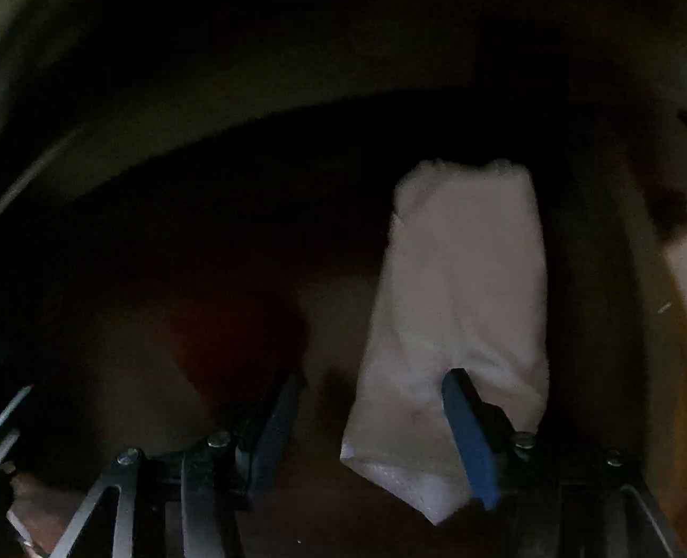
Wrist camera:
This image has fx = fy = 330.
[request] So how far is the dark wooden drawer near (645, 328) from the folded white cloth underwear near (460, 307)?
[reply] That's roughly 11.3 cm.
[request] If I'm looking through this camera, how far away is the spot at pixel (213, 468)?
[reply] I'd say 6.4 cm.
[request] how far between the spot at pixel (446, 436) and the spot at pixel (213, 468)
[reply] It's about 8.4 cm.
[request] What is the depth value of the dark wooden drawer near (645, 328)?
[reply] Somewhere near 11.4 cm.
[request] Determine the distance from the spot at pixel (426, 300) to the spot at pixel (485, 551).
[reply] approx 13.2 cm
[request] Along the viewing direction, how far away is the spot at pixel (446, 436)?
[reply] Depth: 10.8 cm.
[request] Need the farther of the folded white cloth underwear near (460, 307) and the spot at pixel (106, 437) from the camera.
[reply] The spot at pixel (106, 437) is the farther one.
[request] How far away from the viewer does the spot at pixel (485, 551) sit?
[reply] Maybe 10.6 cm.
